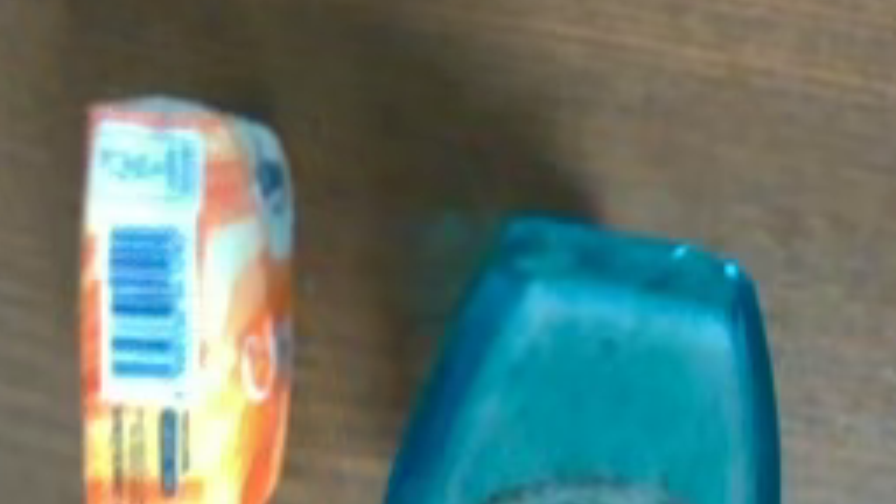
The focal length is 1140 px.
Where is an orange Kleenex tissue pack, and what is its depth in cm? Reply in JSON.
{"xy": [190, 211], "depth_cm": 18.4}
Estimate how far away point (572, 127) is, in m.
0.232
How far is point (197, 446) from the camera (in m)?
0.187
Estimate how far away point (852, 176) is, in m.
0.230
